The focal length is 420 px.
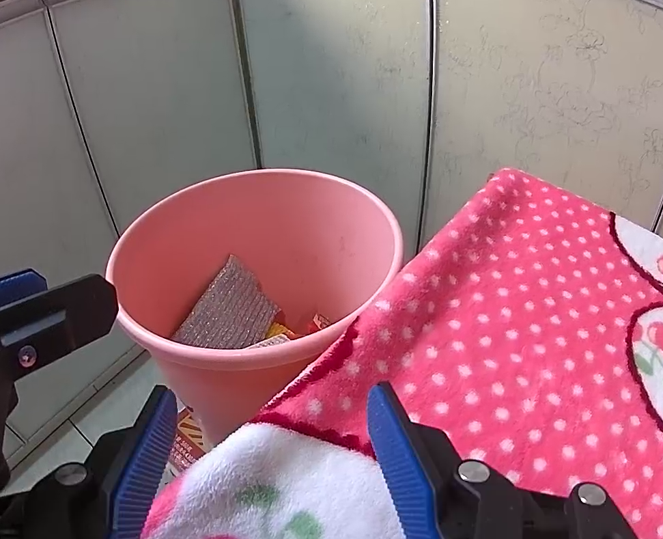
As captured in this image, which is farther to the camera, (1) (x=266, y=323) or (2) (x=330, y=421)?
(1) (x=266, y=323)

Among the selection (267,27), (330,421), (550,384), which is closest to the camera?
(330,421)

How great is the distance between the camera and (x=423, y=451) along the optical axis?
0.085 m

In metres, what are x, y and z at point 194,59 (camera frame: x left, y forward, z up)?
(0.226, 0.636, 0.367)

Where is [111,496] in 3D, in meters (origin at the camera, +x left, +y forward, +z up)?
(0.042, 0.066, -0.045)

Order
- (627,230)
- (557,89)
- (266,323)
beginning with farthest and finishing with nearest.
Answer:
(557,89) → (266,323) → (627,230)

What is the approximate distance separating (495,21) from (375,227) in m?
0.385

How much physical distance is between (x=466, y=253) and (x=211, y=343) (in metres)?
0.247

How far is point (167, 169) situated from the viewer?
2.222 ft

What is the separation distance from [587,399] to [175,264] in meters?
0.343

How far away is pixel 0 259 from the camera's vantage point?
453 millimetres

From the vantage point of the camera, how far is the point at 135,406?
0.704 meters

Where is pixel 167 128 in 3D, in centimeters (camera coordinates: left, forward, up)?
(27.1, 64.7, 24.3)

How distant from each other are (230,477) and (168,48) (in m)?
0.660

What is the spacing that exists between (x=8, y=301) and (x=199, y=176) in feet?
2.224

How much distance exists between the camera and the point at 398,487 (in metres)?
0.086

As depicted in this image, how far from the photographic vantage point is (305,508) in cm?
15.5

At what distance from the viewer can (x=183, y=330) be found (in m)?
0.376

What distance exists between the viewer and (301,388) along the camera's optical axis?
186 millimetres

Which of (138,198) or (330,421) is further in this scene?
(138,198)

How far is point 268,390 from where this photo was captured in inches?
9.59

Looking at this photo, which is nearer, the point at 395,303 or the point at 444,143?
the point at 395,303

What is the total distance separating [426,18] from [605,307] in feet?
1.565
